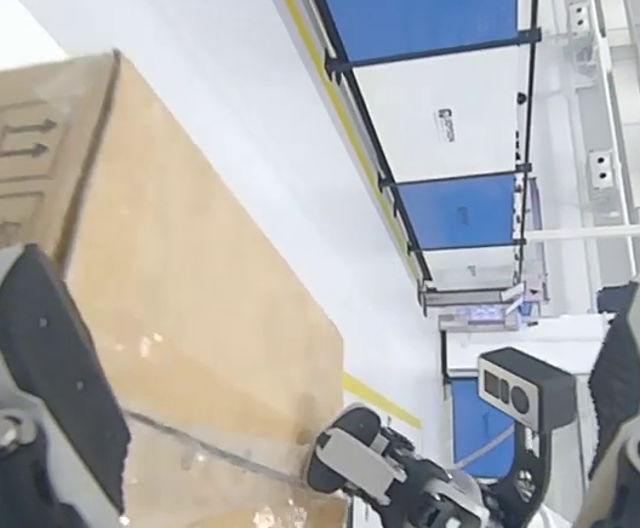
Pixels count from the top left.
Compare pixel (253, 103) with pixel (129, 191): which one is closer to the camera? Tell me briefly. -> Pixel (129, 191) is nearer.
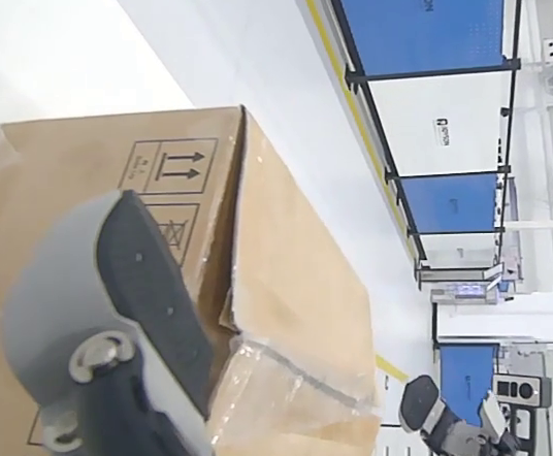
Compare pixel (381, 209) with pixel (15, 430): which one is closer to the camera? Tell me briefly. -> Pixel (15, 430) is nearer.
